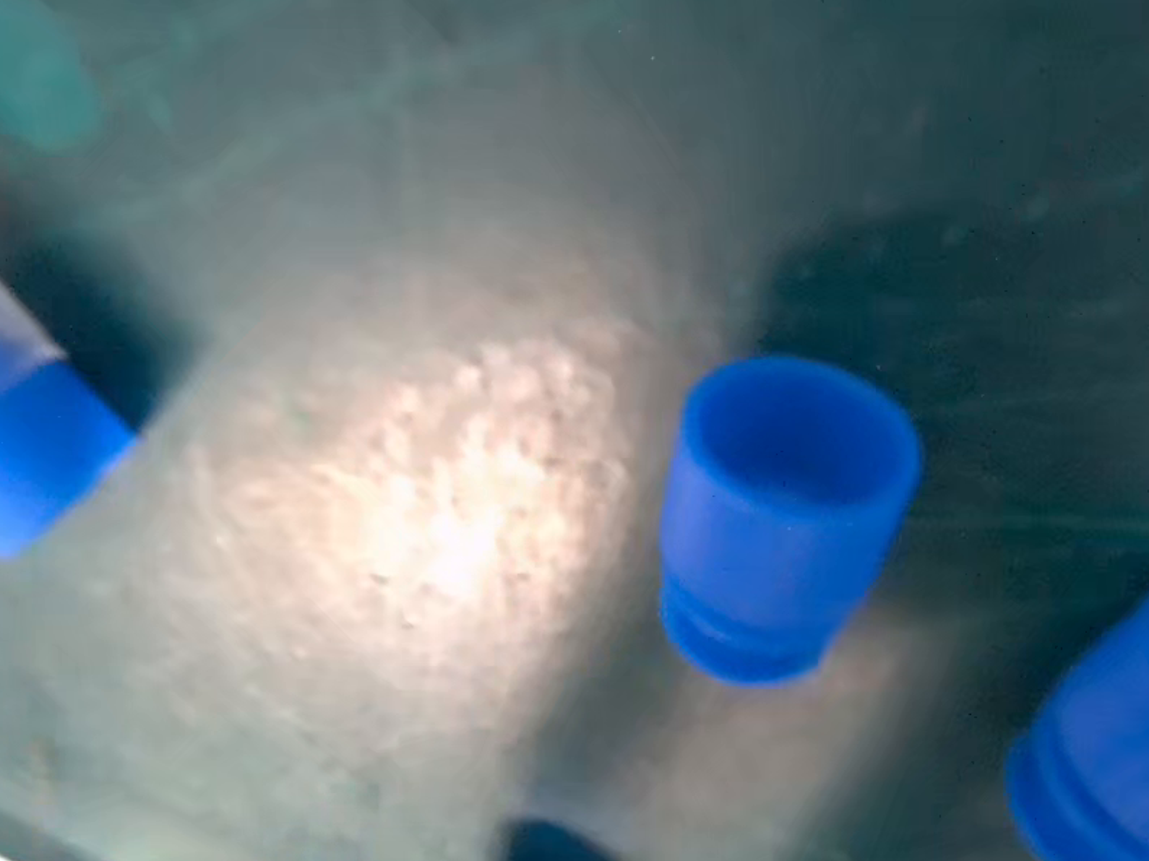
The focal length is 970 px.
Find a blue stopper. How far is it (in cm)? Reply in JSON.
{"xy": [795, 471], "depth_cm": 5.8}
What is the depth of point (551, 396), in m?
0.076
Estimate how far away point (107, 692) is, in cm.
11.8
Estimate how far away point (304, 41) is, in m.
0.067
